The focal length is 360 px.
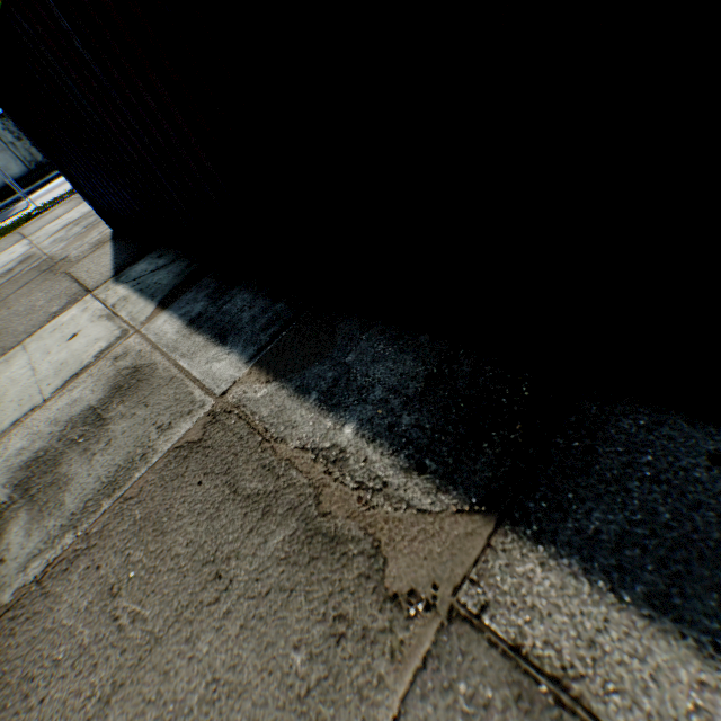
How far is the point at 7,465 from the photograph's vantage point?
300 centimetres

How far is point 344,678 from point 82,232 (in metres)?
9.97

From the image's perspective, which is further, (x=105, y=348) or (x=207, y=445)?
(x=105, y=348)

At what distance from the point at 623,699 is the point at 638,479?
27.9 inches

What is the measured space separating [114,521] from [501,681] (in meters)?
2.22

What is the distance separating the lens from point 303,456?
2029mm

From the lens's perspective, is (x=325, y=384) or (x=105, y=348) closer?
(x=325, y=384)

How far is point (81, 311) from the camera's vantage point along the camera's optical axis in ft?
15.7

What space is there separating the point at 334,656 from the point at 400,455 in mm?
845

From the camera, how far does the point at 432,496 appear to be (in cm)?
164

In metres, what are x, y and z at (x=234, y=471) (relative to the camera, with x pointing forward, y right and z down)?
(2.13, -0.74, 0.66)

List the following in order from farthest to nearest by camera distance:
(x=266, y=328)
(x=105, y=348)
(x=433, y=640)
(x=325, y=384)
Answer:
(x=105, y=348), (x=266, y=328), (x=325, y=384), (x=433, y=640)

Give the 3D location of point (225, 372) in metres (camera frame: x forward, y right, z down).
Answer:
(2.80, -1.05, 0.09)

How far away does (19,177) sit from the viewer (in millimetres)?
22406

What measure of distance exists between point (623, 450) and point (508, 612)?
799 mm

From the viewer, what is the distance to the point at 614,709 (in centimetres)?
106

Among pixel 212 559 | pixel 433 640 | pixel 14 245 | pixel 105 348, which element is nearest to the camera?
pixel 433 640

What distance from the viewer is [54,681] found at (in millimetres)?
1686

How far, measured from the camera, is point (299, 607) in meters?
1.53

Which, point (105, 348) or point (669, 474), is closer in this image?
point (669, 474)

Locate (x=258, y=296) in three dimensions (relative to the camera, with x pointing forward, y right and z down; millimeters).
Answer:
(3402, -962, -601)

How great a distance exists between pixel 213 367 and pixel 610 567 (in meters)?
2.71

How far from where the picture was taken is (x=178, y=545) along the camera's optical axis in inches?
76.0
